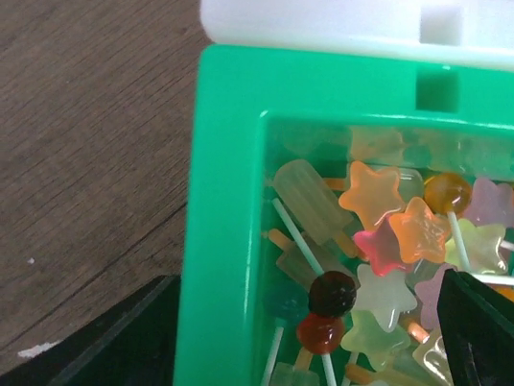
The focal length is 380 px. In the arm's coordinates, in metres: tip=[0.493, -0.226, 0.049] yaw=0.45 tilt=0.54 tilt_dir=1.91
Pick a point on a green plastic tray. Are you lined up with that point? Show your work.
Green plastic tray: at (273, 107)
Spot straight below the gripper: (308, 279)
Error right in the image ≈ -0.009 m
Error up in the image ≈ 0.038 m
Image right, in the arm's axes = (cos(yaw), sin(yaw)) = (cos(0.45), sin(0.45)) = (0.900, 0.435)
Image up, in the arm's axes = (-sin(yaw), cos(yaw)) = (-0.435, 0.900)
Move = error right * image right + error up * image up = -0.009 * (0.900, 0.435) + 0.038 * (-0.435, 0.900) = (-0.025, 0.030) m
Target = tip + move = (0.493, -0.226) + (-0.025, 0.030) = (0.468, -0.196) m
Distance to move = sqrt((-0.025)^2 + 0.030^2) = 0.039 m
Lined up (within 0.02 m)? 0.039 >= 0.02, so no
